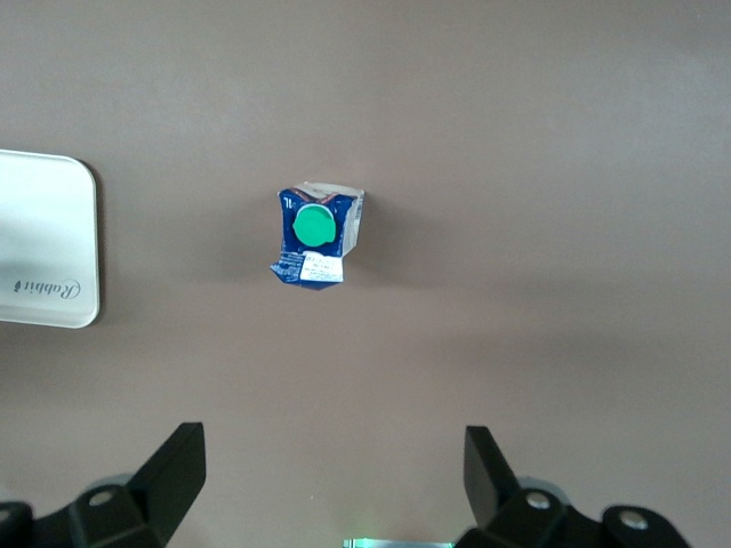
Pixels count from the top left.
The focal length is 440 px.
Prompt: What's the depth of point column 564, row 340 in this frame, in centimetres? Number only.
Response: 58.2

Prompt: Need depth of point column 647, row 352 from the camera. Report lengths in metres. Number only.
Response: 0.583

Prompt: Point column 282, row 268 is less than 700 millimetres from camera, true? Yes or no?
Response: yes

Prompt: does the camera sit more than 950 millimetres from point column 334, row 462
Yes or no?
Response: no

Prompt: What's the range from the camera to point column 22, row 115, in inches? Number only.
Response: 20.9

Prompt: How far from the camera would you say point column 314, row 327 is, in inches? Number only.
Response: 23.0

